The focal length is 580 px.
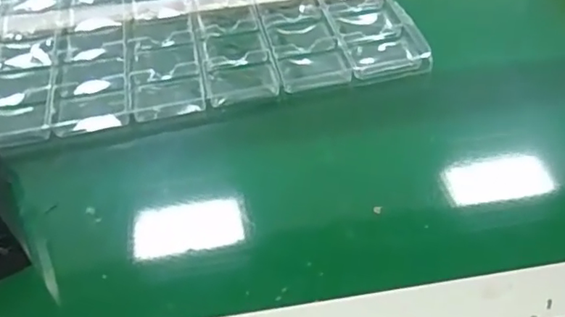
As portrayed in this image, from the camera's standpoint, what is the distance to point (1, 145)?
0.511 m

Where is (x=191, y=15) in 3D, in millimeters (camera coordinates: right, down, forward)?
(-101, -160, 649)

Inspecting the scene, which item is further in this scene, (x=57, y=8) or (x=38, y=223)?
(x=57, y=8)

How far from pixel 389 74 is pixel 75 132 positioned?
30.0 cm

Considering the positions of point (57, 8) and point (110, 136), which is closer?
point (110, 136)

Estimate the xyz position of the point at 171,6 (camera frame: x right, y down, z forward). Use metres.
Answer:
(-0.126, -0.174, 0.664)

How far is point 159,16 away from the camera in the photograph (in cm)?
64.9

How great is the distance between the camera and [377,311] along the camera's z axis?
0.364 metres

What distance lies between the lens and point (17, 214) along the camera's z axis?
1.528 feet

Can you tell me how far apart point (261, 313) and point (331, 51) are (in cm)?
31.8

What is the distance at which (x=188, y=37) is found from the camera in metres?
0.618

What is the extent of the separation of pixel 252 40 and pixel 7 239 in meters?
0.339

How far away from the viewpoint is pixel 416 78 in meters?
0.566

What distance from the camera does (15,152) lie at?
0.511 m

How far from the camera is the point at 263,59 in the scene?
1.922 feet

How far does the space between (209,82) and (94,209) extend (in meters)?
0.172

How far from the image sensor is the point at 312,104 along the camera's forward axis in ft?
1.774

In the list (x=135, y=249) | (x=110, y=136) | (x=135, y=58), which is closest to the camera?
(x=135, y=249)

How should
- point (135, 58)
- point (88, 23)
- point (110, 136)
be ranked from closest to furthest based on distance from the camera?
point (110, 136)
point (135, 58)
point (88, 23)

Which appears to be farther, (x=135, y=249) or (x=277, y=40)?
(x=277, y=40)

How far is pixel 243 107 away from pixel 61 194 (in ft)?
0.579

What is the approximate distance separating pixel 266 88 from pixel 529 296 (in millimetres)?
301

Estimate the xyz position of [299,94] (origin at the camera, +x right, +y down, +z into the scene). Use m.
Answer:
(0.016, -0.061, 0.548)
